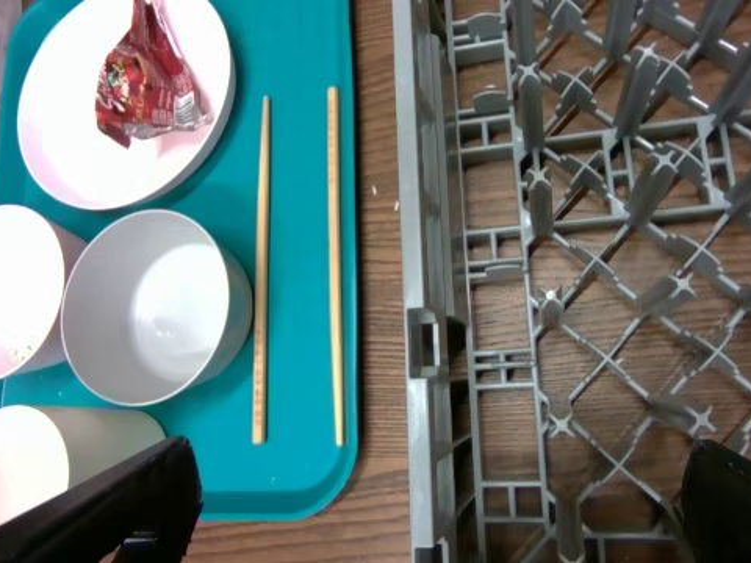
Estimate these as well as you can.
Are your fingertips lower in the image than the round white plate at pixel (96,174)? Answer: Yes.
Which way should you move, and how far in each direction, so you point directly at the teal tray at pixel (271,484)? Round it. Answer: Translate 11 cm to the left and 18 cm down.
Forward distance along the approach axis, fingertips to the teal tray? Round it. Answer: Looks like 16 cm.
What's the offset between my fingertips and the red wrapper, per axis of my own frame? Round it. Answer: It needs 20 cm to the left, 4 cm up and 29 cm forward.
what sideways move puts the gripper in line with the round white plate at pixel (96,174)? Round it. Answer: That's 26 cm to the left.
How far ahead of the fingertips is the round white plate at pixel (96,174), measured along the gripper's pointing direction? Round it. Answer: About 31 cm, forward only.
